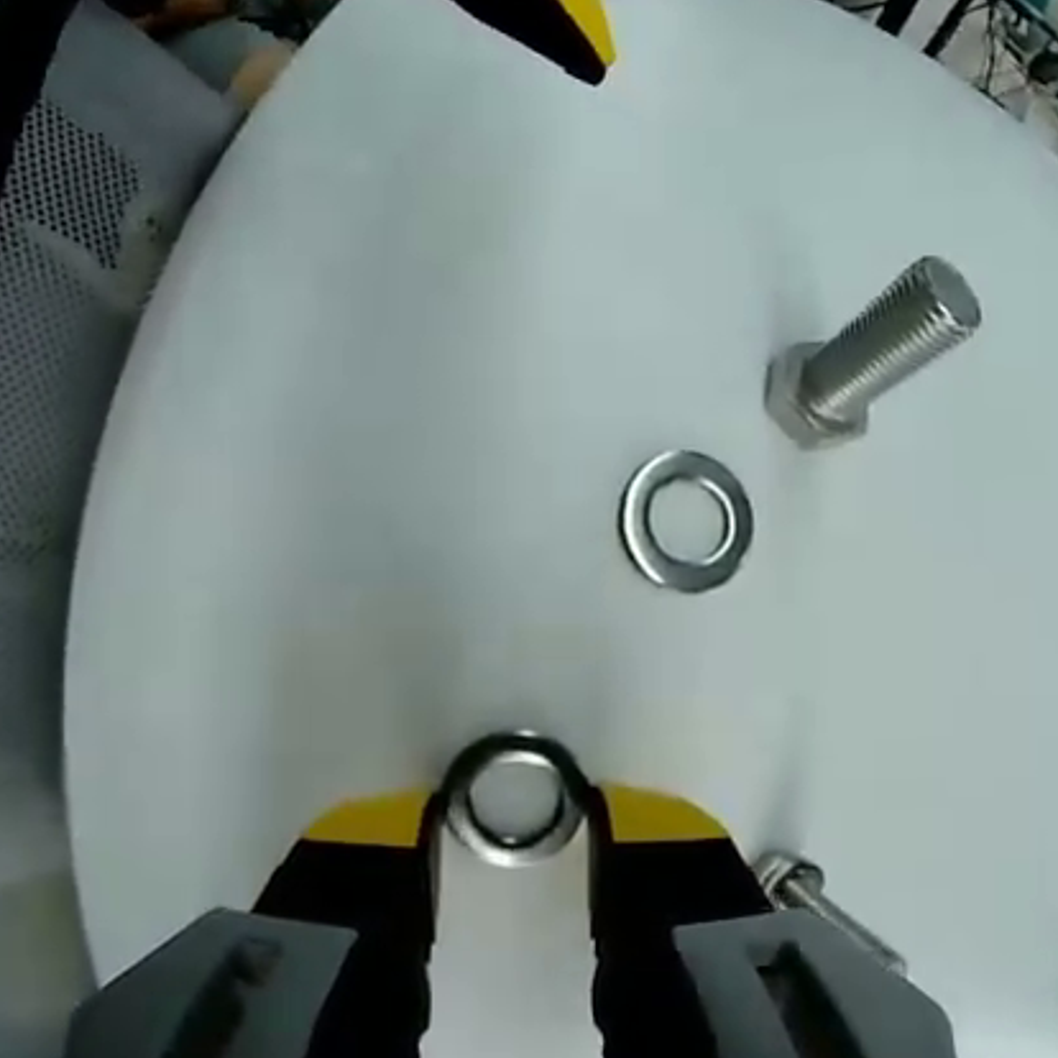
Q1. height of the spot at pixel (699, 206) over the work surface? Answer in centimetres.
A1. Its height is 0.0 cm.

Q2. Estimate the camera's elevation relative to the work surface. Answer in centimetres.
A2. It's 12.9 cm up.

